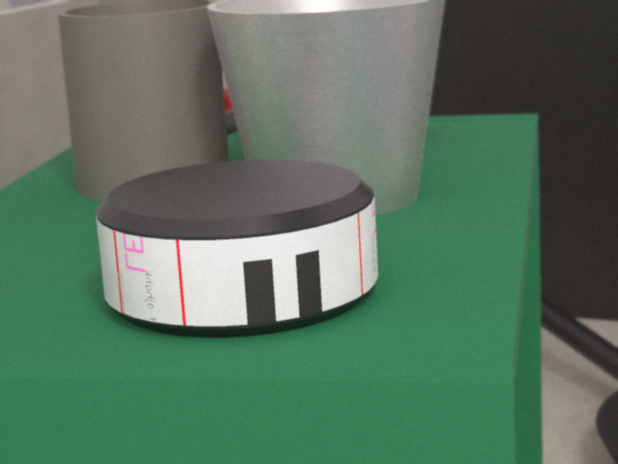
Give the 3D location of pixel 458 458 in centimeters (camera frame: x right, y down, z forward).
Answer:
(3.8, 5.8, 34.8)

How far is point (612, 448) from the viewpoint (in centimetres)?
91.5

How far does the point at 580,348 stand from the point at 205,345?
2.480 feet

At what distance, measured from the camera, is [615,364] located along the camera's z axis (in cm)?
106.1

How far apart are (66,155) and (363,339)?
0.315 meters

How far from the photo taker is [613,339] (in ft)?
4.083

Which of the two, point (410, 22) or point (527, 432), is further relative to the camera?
point (527, 432)

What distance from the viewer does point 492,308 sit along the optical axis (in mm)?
399

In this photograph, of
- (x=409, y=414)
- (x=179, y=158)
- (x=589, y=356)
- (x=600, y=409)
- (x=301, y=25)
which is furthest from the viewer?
(x=589, y=356)

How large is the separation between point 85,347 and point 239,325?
45mm

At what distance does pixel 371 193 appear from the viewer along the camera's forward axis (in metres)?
0.411

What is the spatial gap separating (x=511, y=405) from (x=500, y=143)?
297 millimetres

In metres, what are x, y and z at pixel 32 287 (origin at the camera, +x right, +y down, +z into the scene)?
(-0.091, 0.018, 0.447)

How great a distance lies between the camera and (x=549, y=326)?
1.126m

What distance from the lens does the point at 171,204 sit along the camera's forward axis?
15.67 inches

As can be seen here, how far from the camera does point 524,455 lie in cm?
72.5

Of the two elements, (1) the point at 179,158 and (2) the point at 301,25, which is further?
(1) the point at 179,158
